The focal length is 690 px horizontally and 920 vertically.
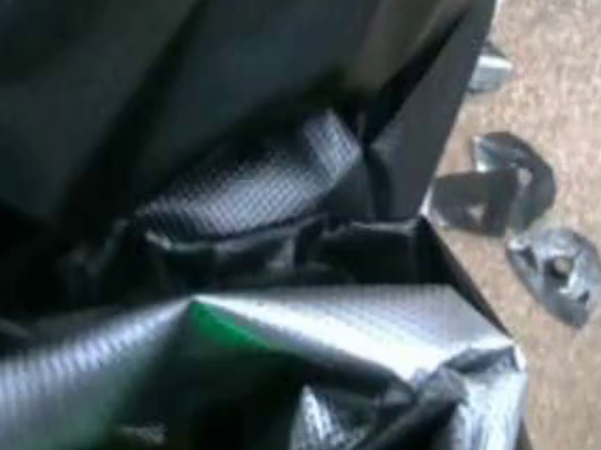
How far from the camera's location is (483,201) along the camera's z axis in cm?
45.4

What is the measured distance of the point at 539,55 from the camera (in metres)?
0.521

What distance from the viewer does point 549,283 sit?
1.372 ft

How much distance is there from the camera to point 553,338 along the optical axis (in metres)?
0.400

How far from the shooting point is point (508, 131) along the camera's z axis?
1.592 ft

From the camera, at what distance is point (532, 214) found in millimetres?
447
